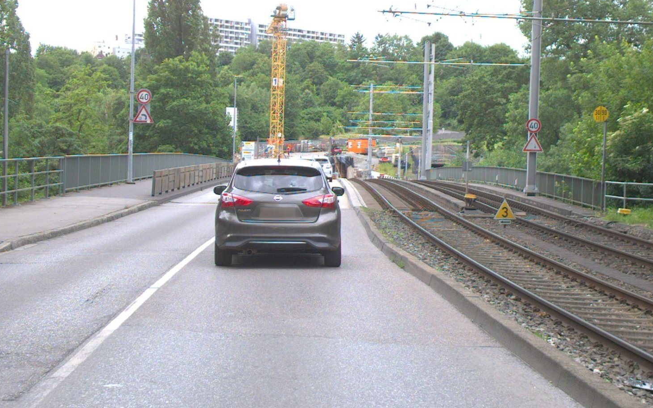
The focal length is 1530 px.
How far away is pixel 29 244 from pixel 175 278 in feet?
23.9

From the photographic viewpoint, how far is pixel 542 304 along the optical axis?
18.8 metres

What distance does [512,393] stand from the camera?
32.9 feet

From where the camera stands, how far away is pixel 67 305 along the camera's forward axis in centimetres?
1573

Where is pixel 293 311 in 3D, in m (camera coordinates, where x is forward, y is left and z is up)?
(15.14, 0.32, -1.06)

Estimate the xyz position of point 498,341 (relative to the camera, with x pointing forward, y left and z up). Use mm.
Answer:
(12841, -1441, -1147)

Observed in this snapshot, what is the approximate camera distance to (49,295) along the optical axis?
16.6m

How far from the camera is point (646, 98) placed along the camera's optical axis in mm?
51469

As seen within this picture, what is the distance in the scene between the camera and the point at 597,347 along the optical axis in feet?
48.4

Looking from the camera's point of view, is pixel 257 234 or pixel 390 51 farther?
pixel 390 51

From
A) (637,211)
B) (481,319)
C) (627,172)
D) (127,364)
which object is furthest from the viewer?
(627,172)

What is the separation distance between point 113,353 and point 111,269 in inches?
330

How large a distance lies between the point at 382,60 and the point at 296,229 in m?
42.3

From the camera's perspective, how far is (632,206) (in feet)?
144

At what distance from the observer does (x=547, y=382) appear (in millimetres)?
10616

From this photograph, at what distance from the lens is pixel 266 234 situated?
2016 centimetres

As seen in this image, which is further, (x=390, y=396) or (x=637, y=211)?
(x=637, y=211)

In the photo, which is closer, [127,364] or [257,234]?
[127,364]

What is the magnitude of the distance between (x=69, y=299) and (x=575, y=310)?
631 cm

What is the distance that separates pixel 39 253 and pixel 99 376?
12706 millimetres

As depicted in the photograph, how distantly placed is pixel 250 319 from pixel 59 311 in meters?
2.00

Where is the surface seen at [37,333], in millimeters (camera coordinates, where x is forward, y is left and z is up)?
(13364, 2534, -1124)

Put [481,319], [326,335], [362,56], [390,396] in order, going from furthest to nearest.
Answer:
[362,56] > [481,319] > [326,335] > [390,396]
